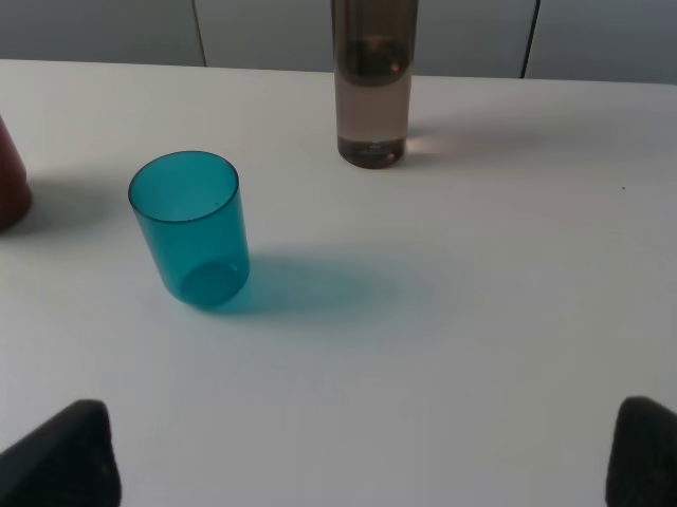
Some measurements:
closest to cam between point (482, 88) and point (383, 216)?
Options: point (482, 88) | point (383, 216)
Answer: point (383, 216)
At what distance from the camera does point (343, 275) appear?
Options: 19.2 inches | 10.9 inches
Answer: 19.2 inches
Between point (332, 491) and point (131, 327), which is at greater depth?
Options: point (332, 491) | point (131, 327)
Answer: point (131, 327)
What is the direct line distance between point (383, 216) and point (131, 327)?
Options: 8.5 inches | 4.7 inches
Answer: 8.5 inches
What's the camera's distance to point (148, 277)?
Options: 19.0 inches | 39.8 inches | 27.5 inches
Answer: 19.0 inches
Estimate depth: point (289, 385).
Options: 10.4 inches | 16.7 inches | 26.9 inches | 43.2 inches
Answer: 16.7 inches
